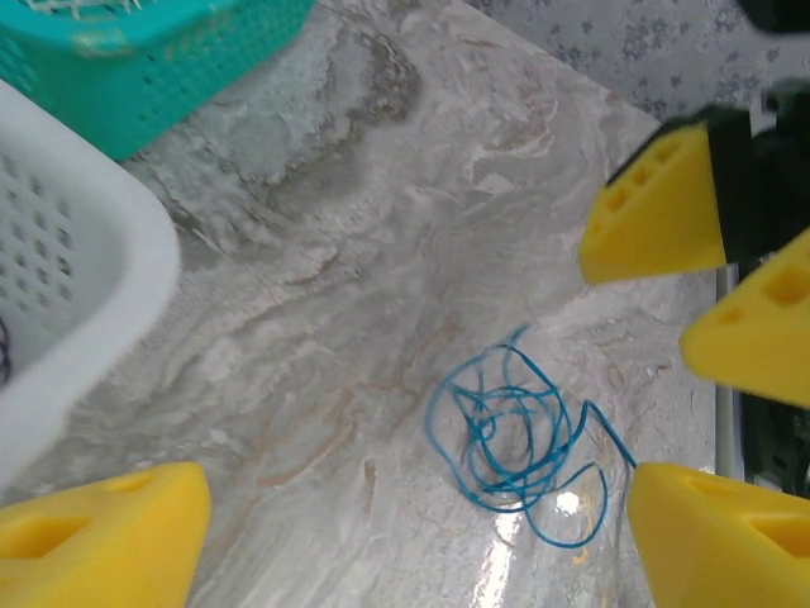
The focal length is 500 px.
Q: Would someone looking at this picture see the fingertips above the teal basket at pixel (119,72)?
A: no
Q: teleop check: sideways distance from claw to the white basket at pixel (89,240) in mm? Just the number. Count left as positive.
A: 103
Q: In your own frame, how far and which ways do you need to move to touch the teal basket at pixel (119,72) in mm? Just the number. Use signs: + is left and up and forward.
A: [125, 71, 156]
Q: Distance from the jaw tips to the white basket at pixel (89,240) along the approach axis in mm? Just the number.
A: 78
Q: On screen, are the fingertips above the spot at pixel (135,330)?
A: no
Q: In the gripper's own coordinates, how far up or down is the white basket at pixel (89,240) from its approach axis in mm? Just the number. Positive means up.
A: 23
